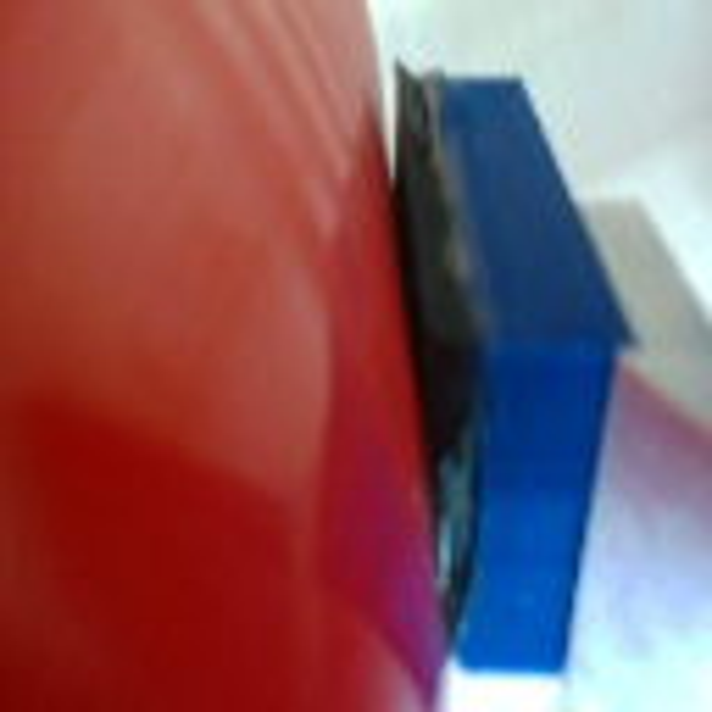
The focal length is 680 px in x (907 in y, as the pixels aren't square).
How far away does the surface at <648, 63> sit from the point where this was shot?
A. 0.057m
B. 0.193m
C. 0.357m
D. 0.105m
B
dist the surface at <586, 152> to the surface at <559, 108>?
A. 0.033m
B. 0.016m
B
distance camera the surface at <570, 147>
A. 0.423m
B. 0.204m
B
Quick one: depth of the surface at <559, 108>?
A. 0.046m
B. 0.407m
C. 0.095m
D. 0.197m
D
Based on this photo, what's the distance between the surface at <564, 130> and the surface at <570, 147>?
0.005m
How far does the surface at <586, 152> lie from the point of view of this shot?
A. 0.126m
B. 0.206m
B
